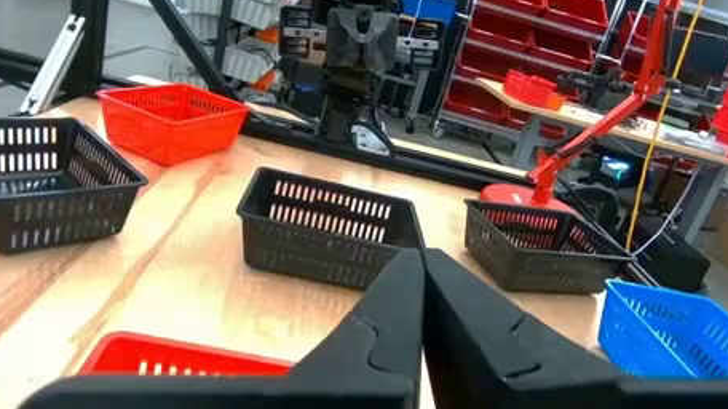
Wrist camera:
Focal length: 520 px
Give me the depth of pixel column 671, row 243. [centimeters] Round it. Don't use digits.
two hundred eighty-four centimetres
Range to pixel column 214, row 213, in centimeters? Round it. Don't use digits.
fifty centimetres
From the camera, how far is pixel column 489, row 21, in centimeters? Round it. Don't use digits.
four hundred twenty-one centimetres
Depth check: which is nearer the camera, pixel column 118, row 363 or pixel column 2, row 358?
pixel column 118, row 363
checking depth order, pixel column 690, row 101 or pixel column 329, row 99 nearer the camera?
pixel column 329, row 99
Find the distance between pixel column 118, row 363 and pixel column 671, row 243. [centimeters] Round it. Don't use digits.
three hundred sixteen centimetres
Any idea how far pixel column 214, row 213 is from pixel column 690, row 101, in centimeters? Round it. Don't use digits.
three hundred eighty-five centimetres
